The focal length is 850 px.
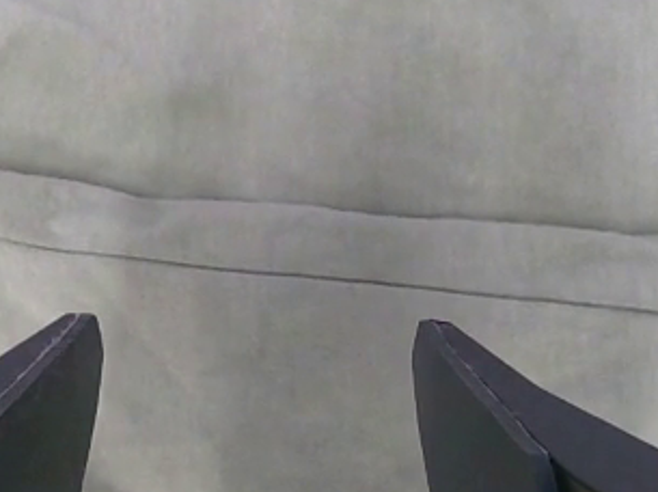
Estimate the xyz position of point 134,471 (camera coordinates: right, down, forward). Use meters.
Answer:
(-0.044, 0.051, 0.189)

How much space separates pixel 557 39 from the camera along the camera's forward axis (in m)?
0.188

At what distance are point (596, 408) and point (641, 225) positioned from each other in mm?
40

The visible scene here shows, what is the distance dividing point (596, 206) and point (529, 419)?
0.096m

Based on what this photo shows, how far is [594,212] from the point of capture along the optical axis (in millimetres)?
186

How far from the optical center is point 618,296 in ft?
0.606

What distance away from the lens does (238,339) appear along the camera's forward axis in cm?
18.9

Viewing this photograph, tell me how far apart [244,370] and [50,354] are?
0.072 metres

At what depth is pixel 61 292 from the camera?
0.630ft

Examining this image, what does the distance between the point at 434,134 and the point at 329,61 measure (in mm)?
29

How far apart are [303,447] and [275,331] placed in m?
0.026

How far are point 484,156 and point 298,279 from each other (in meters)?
0.049

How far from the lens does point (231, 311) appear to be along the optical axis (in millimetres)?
189

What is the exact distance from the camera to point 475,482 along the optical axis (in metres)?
0.111

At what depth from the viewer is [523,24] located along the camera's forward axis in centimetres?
18.8

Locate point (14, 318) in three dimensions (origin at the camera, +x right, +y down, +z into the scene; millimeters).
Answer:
(-74, 17, 193)

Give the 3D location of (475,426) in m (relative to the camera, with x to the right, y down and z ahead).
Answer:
(0.019, 0.023, 0.111)

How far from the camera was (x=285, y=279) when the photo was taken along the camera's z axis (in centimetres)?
18.9
